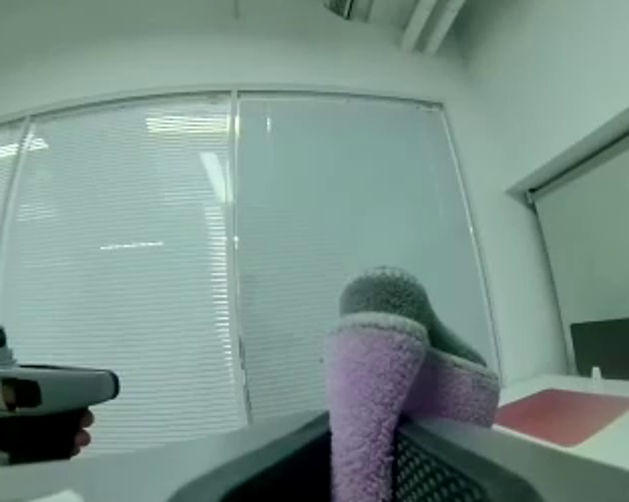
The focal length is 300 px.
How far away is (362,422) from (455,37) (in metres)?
2.74

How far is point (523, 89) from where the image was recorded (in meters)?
1.35

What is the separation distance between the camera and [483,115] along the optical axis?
1724 millimetres

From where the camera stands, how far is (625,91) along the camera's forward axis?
30.08 inches

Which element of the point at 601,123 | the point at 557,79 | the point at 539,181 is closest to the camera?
the point at 601,123

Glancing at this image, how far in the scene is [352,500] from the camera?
0.254ft

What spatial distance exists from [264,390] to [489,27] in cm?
249.3

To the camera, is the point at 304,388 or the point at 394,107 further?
the point at 394,107

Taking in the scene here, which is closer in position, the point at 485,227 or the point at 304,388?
the point at 304,388

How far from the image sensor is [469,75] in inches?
71.88

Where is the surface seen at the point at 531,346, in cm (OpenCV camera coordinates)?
(114.8, 51.4, 132.6)

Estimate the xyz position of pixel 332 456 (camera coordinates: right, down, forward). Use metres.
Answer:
(0.004, 0.064, 0.084)

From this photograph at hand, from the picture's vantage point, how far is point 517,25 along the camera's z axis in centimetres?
130.7

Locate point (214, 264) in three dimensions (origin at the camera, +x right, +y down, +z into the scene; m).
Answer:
(-0.447, 0.056, 1.355)

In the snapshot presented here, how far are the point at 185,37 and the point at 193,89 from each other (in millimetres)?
506

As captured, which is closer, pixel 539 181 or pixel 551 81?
pixel 551 81

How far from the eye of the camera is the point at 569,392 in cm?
90.6

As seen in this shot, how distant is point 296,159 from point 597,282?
1.64 metres

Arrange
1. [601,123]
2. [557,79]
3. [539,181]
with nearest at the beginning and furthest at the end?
[601,123] < [557,79] < [539,181]

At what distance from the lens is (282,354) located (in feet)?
4.18

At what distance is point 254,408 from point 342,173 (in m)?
1.17

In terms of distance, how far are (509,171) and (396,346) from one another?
1901mm

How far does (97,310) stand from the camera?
125.0 cm
